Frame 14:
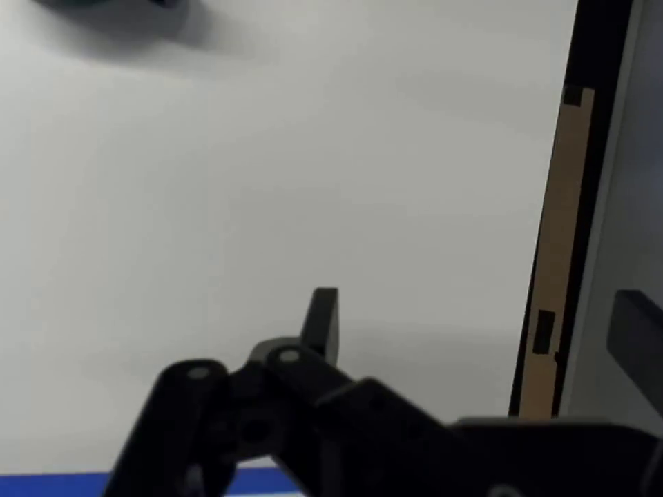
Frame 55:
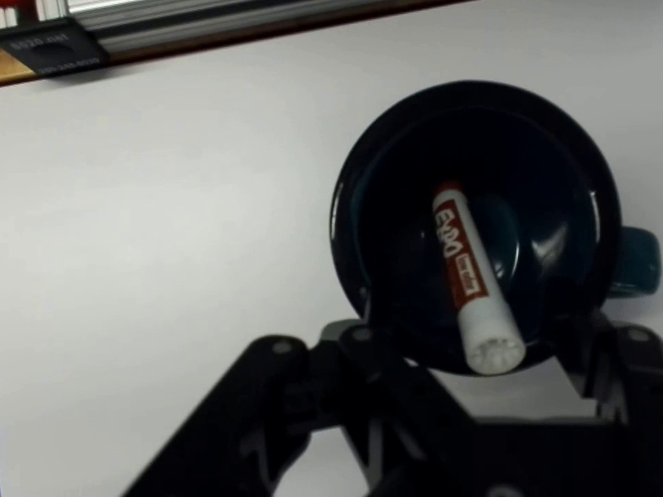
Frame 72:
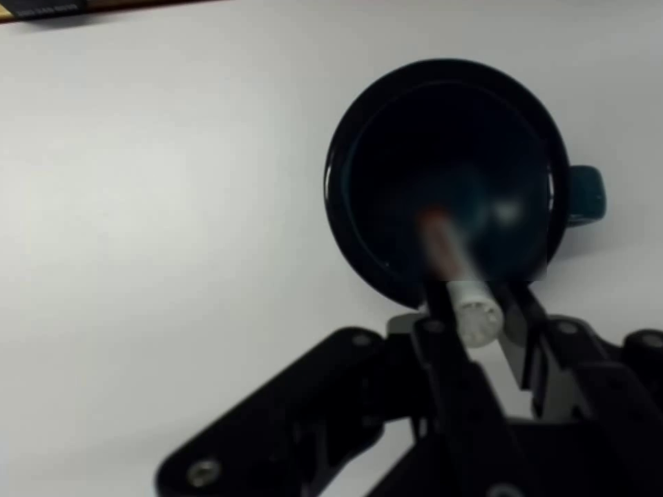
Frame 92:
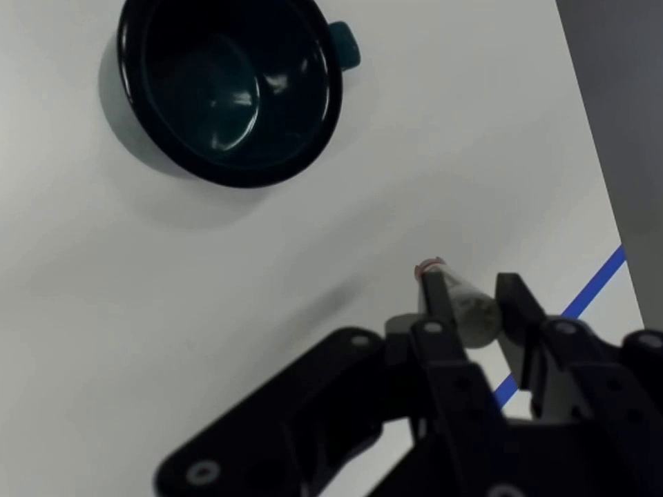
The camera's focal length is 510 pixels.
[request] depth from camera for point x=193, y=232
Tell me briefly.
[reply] Roughly 31.3 cm from the viewpoint.
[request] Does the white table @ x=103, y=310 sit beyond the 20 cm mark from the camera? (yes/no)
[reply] Yes.
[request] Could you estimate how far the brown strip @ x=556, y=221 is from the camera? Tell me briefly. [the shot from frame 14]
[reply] Around 143.7 cm.
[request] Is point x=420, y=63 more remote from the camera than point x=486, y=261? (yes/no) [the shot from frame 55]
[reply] Yes.
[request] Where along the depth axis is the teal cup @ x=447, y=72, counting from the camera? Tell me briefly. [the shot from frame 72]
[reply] About 19.4 cm from the camera.
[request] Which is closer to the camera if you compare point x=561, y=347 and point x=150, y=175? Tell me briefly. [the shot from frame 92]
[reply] Point x=561, y=347 is nearer the lens.
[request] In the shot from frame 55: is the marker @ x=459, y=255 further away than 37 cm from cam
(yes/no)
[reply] No.
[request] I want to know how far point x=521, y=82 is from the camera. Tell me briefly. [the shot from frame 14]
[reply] It's 39.1 cm away.
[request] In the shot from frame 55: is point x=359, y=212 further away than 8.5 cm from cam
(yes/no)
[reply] Yes.
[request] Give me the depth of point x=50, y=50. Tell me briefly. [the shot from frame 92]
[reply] The depth is 26.8 cm.
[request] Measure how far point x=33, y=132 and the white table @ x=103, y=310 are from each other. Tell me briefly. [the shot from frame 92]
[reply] approx 9.9 cm
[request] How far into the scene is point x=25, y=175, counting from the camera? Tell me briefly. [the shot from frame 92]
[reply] Roughly 26.9 cm.
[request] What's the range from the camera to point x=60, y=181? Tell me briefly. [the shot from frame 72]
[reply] About 28.6 cm.
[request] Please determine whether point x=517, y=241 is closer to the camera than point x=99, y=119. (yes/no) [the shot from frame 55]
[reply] Yes.
